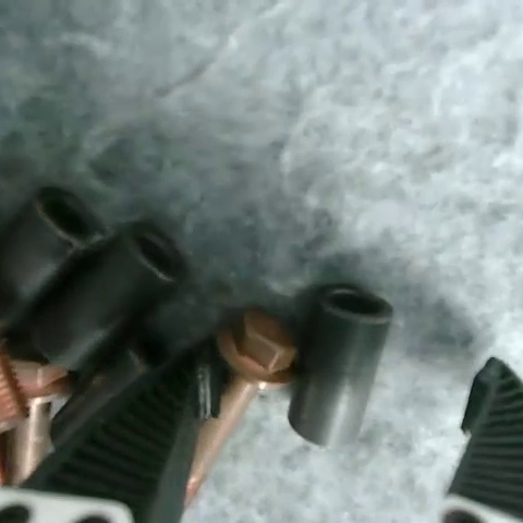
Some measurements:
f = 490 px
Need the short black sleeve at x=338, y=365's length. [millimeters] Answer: roughly 36 mm
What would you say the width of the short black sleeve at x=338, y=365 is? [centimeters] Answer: roughly 1.7 cm
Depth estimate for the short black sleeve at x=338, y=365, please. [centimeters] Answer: roughly 10.5 cm
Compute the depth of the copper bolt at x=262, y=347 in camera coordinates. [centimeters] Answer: roughly 10.8 cm
